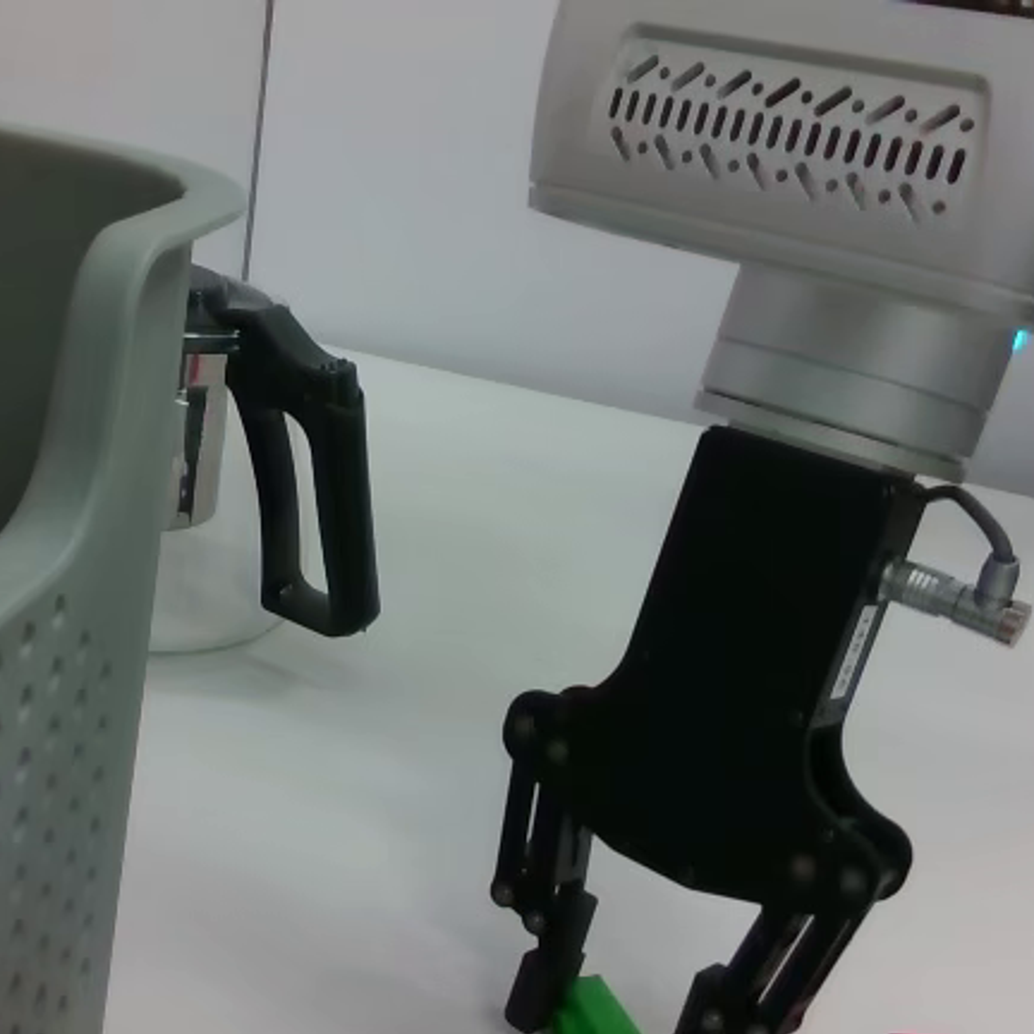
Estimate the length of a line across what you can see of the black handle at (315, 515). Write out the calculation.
True size: about 10.8 cm
Opposite edges: (275, 304), (338, 635)
Size in pixels = sqrt((338 - 275)^2 + (635 - 304)^2) = 337 px
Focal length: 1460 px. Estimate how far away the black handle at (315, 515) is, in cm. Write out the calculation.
Depth = focal length * true size / size in pixels = 1460 * 10.8 / 337 = 46.8 cm
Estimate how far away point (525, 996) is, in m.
0.344
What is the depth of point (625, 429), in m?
0.785
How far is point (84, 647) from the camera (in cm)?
22.7
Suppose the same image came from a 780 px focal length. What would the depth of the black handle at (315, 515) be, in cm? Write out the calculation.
Depth = focal length * true size / size in pixels = 780 * 10.8 / 337 = 25.0 cm
